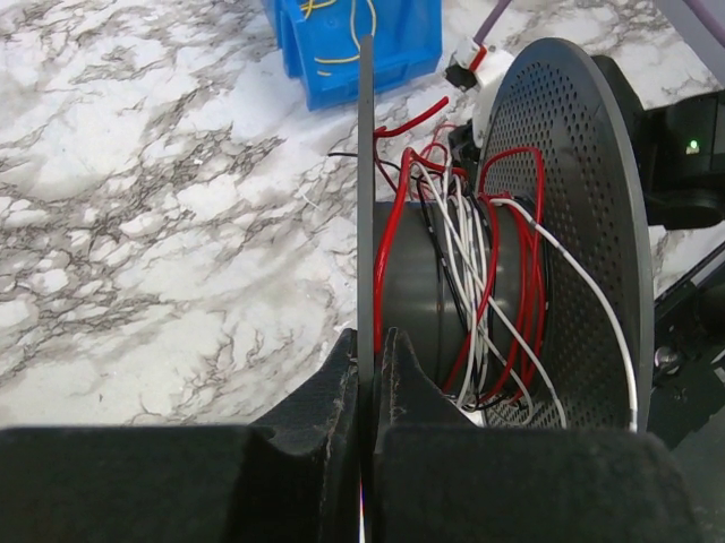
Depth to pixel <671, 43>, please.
roughly 641 millimetres
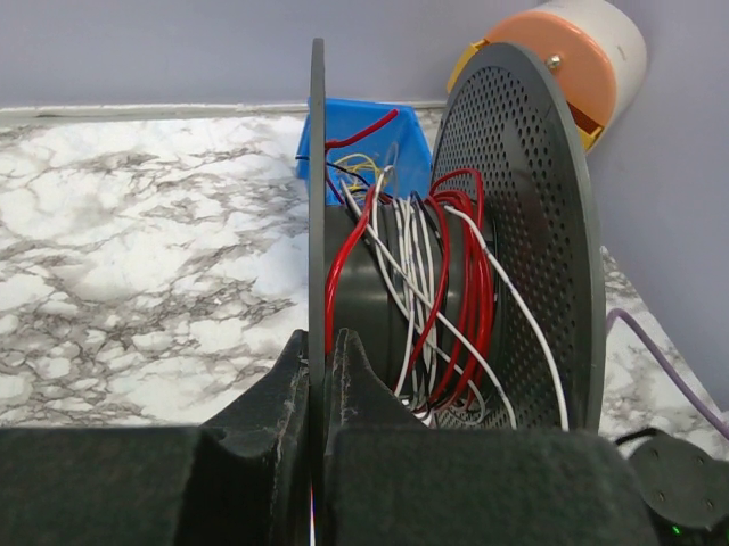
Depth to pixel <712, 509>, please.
roughly 303 millimetres
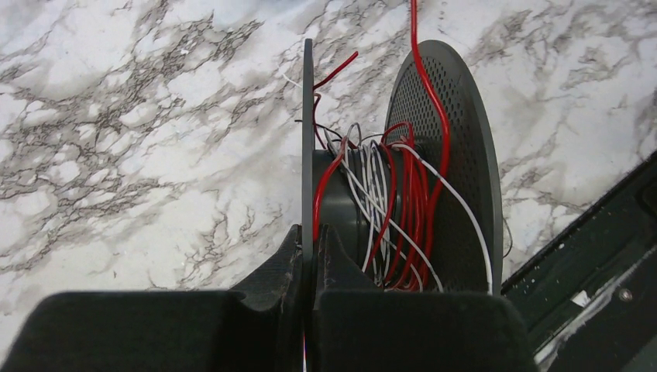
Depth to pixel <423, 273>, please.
roughly 157 millimetres
